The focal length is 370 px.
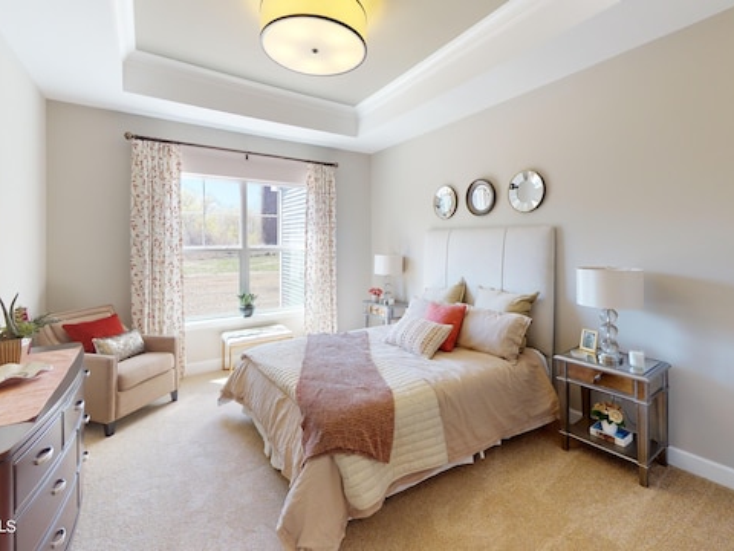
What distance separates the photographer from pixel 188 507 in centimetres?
205

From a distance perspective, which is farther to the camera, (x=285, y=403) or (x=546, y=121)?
(x=546, y=121)

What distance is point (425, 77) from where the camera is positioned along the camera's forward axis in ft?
10.9

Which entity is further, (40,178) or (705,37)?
(40,178)

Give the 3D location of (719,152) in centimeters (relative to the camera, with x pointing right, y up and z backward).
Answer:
(207, 72, -213)

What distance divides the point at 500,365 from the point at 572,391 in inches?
32.5

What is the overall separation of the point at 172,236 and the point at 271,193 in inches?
53.3

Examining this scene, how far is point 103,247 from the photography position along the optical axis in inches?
144

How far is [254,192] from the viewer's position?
4602mm

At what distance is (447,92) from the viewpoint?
10.3 feet

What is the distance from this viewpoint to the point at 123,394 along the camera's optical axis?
285 centimetres

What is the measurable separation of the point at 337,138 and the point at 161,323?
278 cm

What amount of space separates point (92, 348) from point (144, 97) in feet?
7.05

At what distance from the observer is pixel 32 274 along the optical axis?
9.71ft

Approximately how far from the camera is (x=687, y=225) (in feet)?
7.46

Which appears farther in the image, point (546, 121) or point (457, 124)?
point (457, 124)

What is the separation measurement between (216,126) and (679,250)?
4.26 metres

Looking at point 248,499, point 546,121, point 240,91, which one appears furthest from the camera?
point 240,91

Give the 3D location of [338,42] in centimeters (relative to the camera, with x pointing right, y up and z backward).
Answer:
(-17, 140, -223)

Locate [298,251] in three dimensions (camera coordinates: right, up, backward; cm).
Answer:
(-90, 31, -495)

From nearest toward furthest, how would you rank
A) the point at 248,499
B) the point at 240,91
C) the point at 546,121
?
the point at 248,499 → the point at 546,121 → the point at 240,91

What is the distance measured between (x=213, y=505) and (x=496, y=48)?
136 inches

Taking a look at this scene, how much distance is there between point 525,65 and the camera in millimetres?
2650
